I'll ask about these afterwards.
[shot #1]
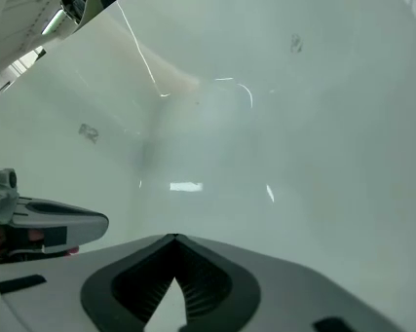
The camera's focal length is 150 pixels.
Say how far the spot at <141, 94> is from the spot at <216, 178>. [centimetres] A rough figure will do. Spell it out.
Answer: forty-seven centimetres
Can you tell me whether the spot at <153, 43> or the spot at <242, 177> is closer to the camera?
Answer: the spot at <242, 177>
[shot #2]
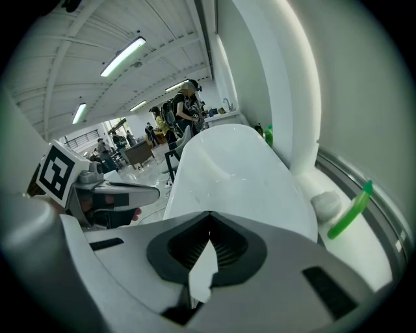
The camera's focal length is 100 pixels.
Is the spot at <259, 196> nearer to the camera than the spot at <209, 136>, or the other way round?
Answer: the spot at <259, 196>
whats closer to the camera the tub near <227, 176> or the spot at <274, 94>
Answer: the spot at <274, 94>
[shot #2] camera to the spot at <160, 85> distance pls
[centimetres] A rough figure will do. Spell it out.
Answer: two hundred ninety-one centimetres
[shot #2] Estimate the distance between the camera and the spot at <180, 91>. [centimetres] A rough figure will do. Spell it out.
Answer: one hundred twenty-four centimetres
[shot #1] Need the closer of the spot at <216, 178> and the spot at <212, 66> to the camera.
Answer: the spot at <216, 178>
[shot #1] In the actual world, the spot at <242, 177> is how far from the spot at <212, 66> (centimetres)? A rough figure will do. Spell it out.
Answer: forty-seven centimetres
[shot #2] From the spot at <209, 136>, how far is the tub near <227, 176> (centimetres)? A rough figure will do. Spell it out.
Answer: forty-eight centimetres
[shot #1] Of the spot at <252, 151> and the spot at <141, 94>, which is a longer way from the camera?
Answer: the spot at <141, 94>
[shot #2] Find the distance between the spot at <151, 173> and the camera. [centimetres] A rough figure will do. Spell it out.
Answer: two hundred ten centimetres
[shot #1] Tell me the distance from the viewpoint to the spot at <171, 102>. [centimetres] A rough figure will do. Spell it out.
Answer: fifty-seven centimetres
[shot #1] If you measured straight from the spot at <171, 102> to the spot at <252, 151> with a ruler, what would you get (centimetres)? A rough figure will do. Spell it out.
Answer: forty-one centimetres
